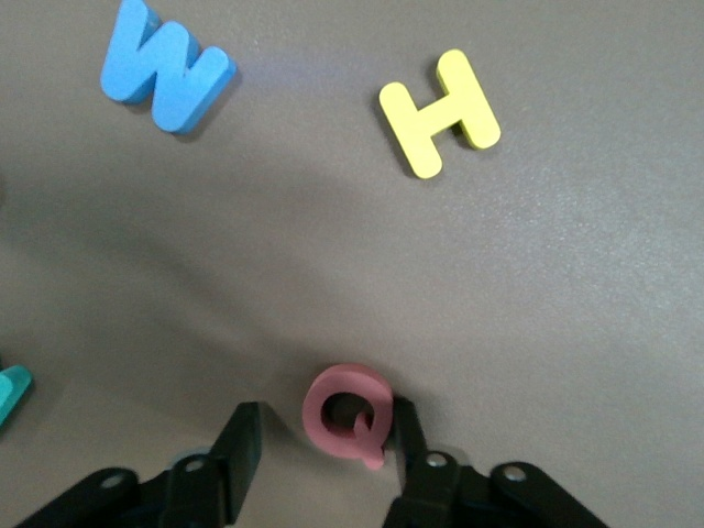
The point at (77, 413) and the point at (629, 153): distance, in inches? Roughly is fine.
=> The direct distance between the point at (77, 413) and the point at (629, 153) works out to 9 in.
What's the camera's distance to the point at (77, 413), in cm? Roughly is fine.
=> The point at (77, 413) sits 16 cm from the camera.
